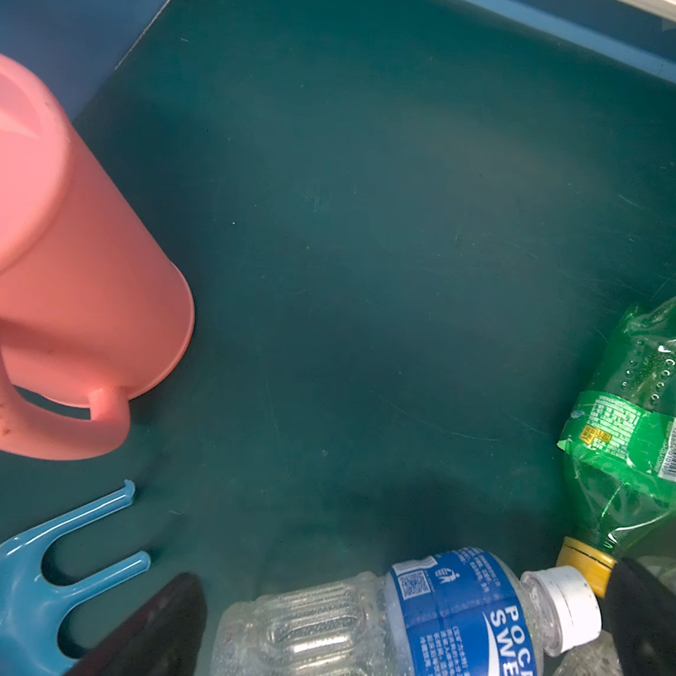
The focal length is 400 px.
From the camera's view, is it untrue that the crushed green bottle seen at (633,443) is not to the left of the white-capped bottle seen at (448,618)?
No
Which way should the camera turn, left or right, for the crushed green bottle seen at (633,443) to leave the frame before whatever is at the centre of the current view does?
Left
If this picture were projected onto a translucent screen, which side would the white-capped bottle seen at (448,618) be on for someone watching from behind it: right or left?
Left
